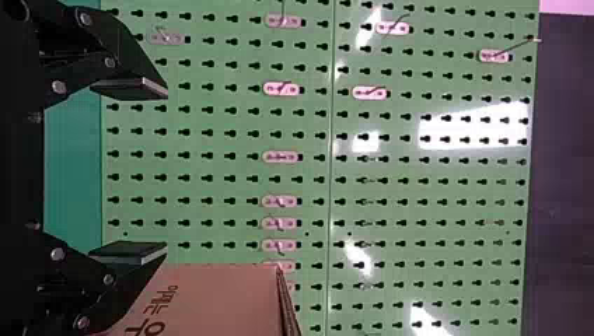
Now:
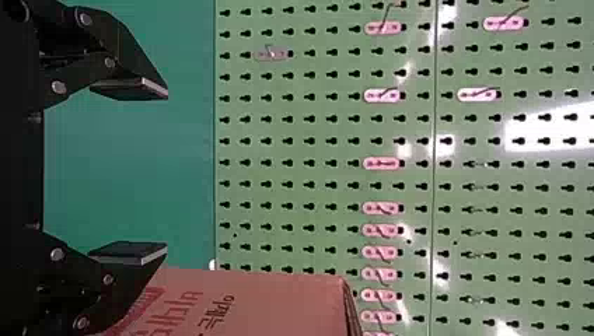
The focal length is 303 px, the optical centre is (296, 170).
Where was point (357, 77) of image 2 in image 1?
[257, 69]
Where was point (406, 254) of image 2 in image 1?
[304, 246]
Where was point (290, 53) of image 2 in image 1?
[187, 39]
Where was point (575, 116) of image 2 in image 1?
[449, 118]
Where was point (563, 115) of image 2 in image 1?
[440, 116]
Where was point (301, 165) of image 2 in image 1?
[199, 158]
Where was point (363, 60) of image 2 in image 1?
[263, 53]
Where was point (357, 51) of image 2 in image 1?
[258, 42]
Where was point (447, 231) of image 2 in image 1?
[342, 223]
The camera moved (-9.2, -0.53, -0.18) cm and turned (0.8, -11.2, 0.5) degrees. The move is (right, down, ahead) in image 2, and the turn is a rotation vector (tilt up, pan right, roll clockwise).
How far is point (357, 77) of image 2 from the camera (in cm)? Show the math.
In image 1: (257, 69)
Lens distortion: small
Without the rotation = (257, 69) rotated by (-0.8, 11.2, -0.5) degrees = (316, 74)
Disparity in x = 316 - 357 = -41 px
Pixels from centre = 316 - 296 = 20 px
Depth = (focal length × move right - pixels from centre × move ahead) / disparity = (303 × (-9.2) - 20 × (-0.18)) / (-41) = (-2787.6 - (-3.6)) / (-41) = -2784 / (-41) = 67.9 cm
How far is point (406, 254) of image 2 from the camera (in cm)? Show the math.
In image 1: (304, 246)
Lens distortion: small
Without the rotation = (304, 246) rotated by (-0.8, 11.2, -0.5) degrees = (365, 252)
Disparity in x = 365 - 406 = -41 px
Pixels from centre = 365 - 296 = 69 px
Depth = (focal length × move right - pixels from centre × move ahead) / disparity = (303 × (-9.2) - 69 × (-0.18)) / (-41) = (-2787.6 - (-12.42)) / (-41) = -2775.18 / (-41) = 67.7 cm
